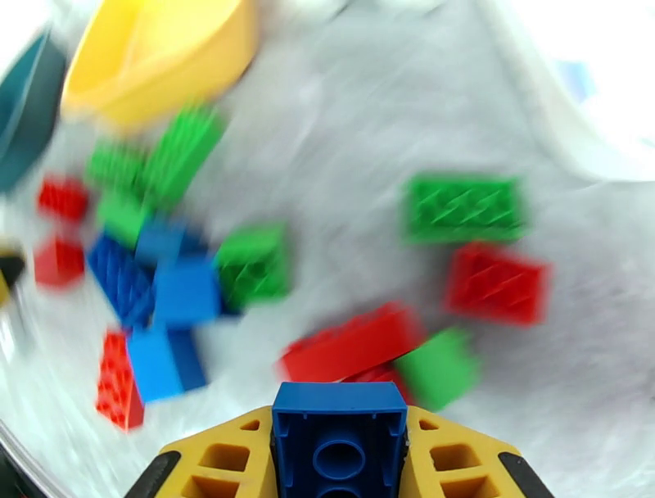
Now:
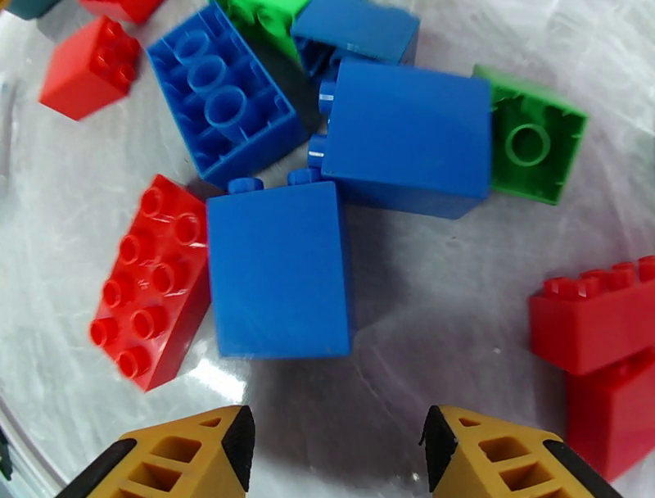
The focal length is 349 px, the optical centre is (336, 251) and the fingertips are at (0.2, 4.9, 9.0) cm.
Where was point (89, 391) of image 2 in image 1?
[103, 448]
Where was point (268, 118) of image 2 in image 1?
[140, 295]
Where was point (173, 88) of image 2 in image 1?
[101, 282]
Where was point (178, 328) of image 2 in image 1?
[132, 398]
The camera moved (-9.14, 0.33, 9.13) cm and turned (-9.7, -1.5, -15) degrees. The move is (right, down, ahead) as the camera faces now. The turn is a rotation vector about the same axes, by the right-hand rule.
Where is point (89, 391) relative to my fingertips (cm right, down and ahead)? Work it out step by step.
In image 1: (103, 448)
Lens distortion: too large to triangulate
Estimated depth ≈ 11.6 cm
Right of the camera ≈ -11.4 cm
Down from the camera ≈ 6.5 cm
From the fingertips = (right, down, depth) − fingertips = (-11.4, 6.5, 11.6) − (0.2, 4.9, 9.0) = (-11.6, 1.6, 2.6) cm
Would closing now pinch that exact spot? no
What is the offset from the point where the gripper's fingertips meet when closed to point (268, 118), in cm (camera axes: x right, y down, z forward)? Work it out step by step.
In image 1: (140, 295)
Lens distortion: too large to triangulate
Estimated depth ≈ 9.6 cm
Right of the camera ≈ -2.0 cm
Down from the camera ≈ -3.9 cm
From the fingertips = (right, down, depth) − fingertips = (-2.0, -3.9, 9.6) − (0.2, 4.9, 9.0) = (-2.2, -8.8, 0.6) cm
Would closing now pinch that exact spot? no
